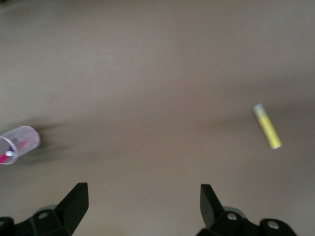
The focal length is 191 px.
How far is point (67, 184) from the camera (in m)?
0.659
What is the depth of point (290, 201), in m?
0.555
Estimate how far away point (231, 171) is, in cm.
55.7
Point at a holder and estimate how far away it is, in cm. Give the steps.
Position in the image: (20, 141)
Edge pixels: (11, 130), (22, 155)
Span in the image = sqrt((22 - 11)**2 + (155 - 130)**2) = 27 px
True span ~ 8.2 cm
Distance from the camera = focal length * true span / span in the image = 191 * 8.2 / 27 = 58.0 cm
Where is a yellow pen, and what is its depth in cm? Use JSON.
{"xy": [267, 126], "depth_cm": 50.7}
